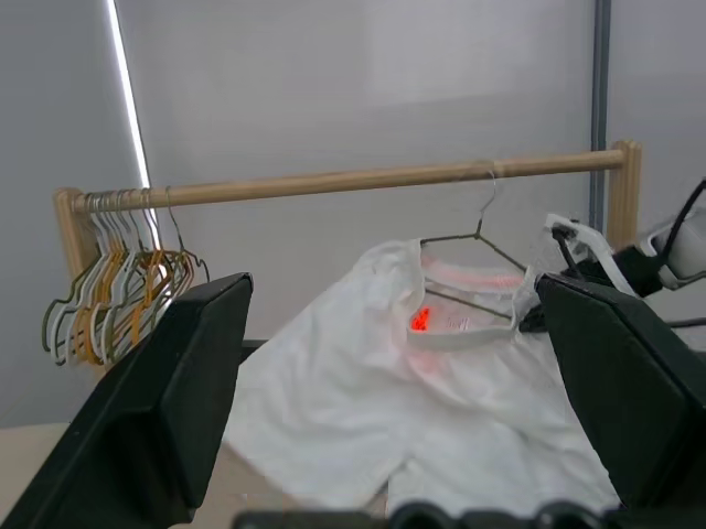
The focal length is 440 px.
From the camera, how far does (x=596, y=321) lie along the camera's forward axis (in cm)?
8.1

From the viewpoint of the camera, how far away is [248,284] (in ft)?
0.323

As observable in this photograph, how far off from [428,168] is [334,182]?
0.432 feet

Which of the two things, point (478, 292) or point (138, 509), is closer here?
point (138, 509)

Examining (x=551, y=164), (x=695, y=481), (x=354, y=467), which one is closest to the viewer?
(x=695, y=481)

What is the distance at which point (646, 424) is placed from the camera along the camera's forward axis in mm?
69

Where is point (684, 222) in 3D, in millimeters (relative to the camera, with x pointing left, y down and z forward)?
(-286, -36, 369)

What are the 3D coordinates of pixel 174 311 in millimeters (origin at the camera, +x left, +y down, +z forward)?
(32, 9, 78)

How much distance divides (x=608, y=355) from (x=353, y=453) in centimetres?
41.3

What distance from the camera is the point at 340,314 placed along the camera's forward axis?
1.659ft

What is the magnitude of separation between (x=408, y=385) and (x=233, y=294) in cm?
41.7

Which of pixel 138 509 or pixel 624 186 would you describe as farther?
pixel 624 186

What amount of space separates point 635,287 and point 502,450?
195mm

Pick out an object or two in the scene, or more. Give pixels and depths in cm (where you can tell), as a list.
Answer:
- wooden rod [330,183]: 61.8 cm
- wire hanger [477,237]

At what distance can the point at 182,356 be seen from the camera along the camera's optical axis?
67 mm

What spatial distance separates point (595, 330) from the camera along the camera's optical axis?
0.269ft

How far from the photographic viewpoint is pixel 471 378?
0.462 meters

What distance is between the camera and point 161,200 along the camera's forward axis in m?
0.607
